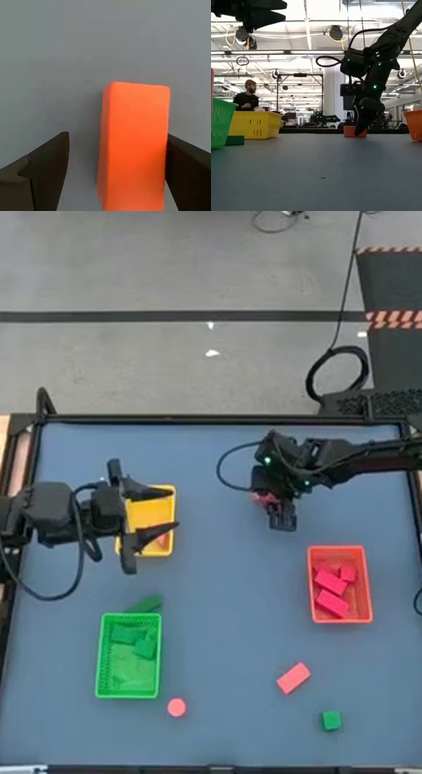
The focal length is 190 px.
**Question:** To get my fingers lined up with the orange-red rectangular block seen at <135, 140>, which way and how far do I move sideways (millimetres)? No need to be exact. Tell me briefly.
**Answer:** About 9 mm to the right.

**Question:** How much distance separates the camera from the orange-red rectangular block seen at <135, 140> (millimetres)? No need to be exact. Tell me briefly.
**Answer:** Around 88 mm.

